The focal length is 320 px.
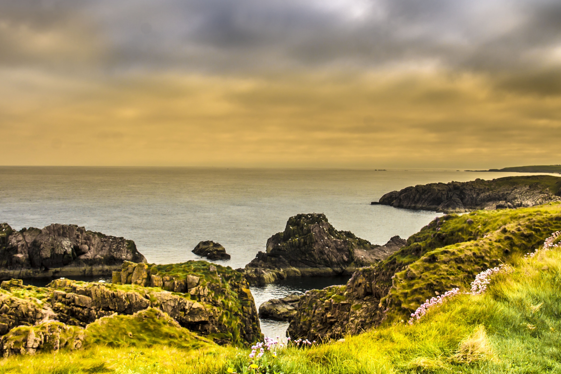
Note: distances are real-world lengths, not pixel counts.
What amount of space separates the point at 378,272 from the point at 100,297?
83.3ft

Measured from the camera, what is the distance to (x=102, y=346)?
17.2 meters

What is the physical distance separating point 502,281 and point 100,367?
12.8 m

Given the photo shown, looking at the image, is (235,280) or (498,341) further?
(235,280)

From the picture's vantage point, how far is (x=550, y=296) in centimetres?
906

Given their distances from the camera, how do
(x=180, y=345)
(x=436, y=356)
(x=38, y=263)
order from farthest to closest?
(x=38, y=263)
(x=180, y=345)
(x=436, y=356)

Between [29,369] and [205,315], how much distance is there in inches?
894

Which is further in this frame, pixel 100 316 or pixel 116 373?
pixel 100 316

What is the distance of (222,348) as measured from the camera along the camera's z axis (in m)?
14.9

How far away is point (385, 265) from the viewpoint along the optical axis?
32640mm

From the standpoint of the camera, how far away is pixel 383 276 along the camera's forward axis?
1234 inches

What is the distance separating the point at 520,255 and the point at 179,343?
67.4ft

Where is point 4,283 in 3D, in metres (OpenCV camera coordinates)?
(-23.67, 8.32, 26.91)

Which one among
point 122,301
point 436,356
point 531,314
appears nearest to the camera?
point 436,356

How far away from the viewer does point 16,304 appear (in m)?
22.7

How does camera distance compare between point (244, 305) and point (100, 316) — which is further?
point (244, 305)

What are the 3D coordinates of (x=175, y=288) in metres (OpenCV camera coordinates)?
(-11.14, 10.94, 33.85)

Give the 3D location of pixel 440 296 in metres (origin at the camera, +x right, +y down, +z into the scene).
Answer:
(5.43, 3.76, 11.12)

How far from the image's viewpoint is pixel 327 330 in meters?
32.5

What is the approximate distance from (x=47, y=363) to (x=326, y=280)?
7049cm

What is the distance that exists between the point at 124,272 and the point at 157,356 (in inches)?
1051

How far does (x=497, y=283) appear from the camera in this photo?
10306 millimetres

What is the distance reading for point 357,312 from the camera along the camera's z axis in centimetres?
2863
